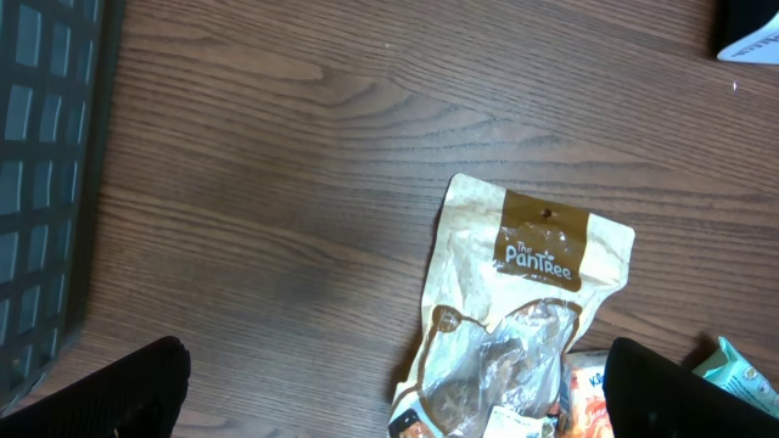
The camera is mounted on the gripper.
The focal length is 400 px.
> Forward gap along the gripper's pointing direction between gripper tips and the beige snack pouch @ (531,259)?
Roughly 0.177m
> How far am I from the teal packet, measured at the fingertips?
Roughly 0.357m
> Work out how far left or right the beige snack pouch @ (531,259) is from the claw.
Right 0.104m
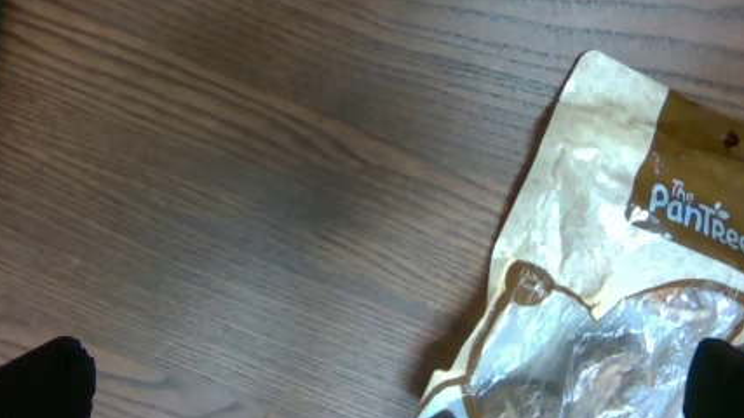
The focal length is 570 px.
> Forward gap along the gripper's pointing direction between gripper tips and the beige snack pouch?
Roughly 0.139m
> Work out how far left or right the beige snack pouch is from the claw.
Right 0.130m
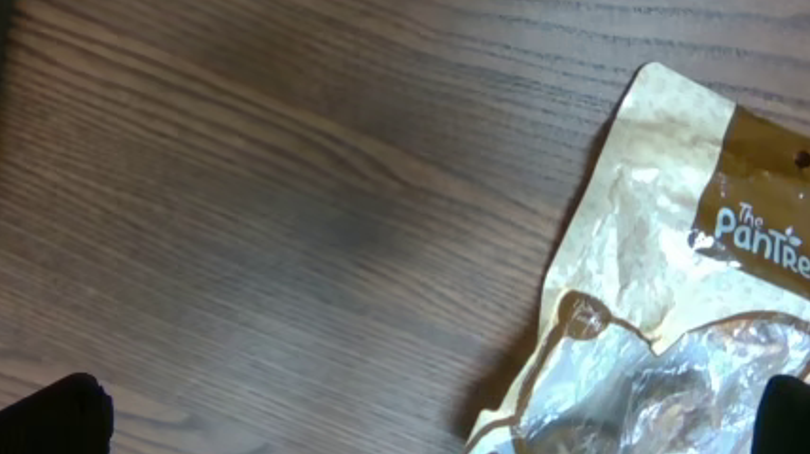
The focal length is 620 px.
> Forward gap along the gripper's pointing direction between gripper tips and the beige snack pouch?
Roughly 0.139m
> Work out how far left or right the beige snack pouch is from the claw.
Right 0.130m
